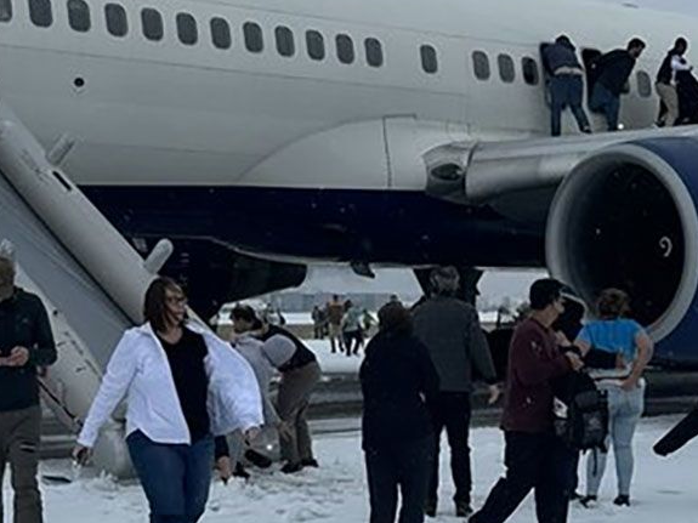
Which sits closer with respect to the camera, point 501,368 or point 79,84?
point 79,84

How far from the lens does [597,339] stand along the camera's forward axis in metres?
8.80

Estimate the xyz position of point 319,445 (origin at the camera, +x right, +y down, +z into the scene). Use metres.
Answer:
(-0.20, 1.26, 11.04)

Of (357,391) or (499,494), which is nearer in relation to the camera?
(499,494)

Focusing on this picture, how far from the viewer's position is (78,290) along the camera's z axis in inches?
381

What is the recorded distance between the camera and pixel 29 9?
1153 cm

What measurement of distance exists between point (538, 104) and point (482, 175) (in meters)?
1.95

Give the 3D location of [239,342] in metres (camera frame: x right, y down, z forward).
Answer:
(-0.62, 0.46, 9.18)

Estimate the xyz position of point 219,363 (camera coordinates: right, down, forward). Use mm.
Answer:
(-499, 393, 6237)

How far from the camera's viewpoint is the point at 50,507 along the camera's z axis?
26.3 ft

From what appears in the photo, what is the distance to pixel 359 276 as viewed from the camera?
56.8 ft

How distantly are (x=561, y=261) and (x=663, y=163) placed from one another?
3.54 ft

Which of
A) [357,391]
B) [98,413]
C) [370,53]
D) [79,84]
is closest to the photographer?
[98,413]

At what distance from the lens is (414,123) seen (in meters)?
14.1

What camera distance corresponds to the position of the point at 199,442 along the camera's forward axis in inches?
239

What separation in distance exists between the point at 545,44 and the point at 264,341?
23.0 ft

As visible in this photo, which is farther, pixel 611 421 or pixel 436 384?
pixel 611 421

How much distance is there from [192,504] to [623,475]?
304 cm

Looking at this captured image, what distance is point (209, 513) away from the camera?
7.85 metres

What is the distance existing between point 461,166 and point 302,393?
486cm

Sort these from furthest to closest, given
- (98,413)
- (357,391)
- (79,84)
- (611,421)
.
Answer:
1. (357,391)
2. (79,84)
3. (611,421)
4. (98,413)

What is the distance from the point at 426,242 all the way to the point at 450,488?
5764mm

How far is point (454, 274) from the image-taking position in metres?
7.86
